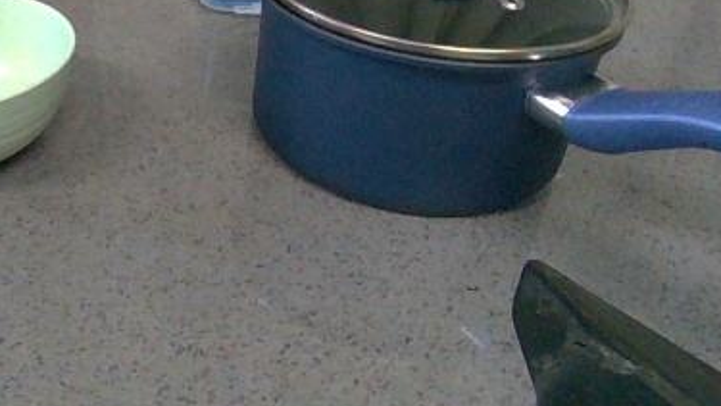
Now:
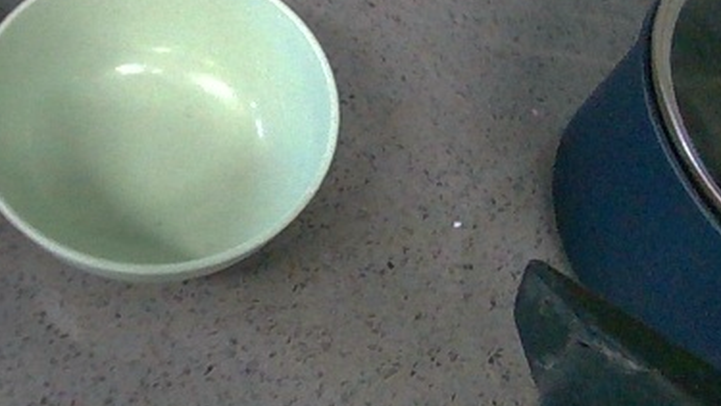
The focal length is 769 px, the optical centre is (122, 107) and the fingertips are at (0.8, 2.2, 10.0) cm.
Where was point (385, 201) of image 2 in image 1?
[136, 136]
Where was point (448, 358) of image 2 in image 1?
[188, 208]
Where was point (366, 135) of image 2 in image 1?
[120, 107]
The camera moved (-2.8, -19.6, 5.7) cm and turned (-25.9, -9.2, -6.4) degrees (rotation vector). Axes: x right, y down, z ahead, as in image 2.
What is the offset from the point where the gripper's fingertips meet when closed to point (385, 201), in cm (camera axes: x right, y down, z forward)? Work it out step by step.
Match in image 1: (136, 136)
Lens distortion: small
Corrected for the turn = (136, 136) rotated by (25.9, 9.2, 6.4) degrees = (288, -225)
Parallax in y = -225 - 201 = -426 px
Pixels from centre = -225 - 107 = -332 px
Depth = (focal length * move down - pixels from centre * move ahead) / parallax = (769 * (-19.6) - (-332) * 5.7) / (-426) = (-15072.4 - (-1892.4)) / (-426) = -13180 / (-426) = 30.9 cm
Right of the camera = (x - centre x) * depth / focal length = (385 - 122) * 30.9 / 769 = 10.6 cm
Down from the camera = (y - centre y) * depth / focal length = (201 - 107) * 30.9 / 769 = 3.8 cm
From the fingertips = (right, down, depth) - fingertips = (10.6, 3.8, 30.9) - (0.8, 2.2, 10.0) = (9.8, 1.6, 20.9) cm
Is that point where the fingertips would close? no
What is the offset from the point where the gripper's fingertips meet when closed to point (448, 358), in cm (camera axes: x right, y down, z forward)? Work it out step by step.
Match in image 1: (188, 208)
Lens distortion: small
Corrected for the turn = (188, 208) rotated by (25.9, 9.2, 6.4) degrees = (331, -136)
Parallax in y = -136 - 358 = -494 px
Pixels from centre = -136 - 107 = -243 px
Depth = (focal length * move down - pixels from centre * move ahead) / parallax = (769 * (-19.6) - (-243) * 5.7) / (-494) = (-15072.4 - (-1385.1)) / (-494) = -13687.3 / (-494) = 27.7 cm
Right of the camera ≈ 11.9 cm
Down from the camera ≈ 9.2 cm
From the fingertips = (right, down, depth) - fingertips = (11.9, 9.2, 27.7) - (0.8, 2.2, 10.0) = (11.1, 7.0, 17.7) cm
Is that point where the fingertips would close? no
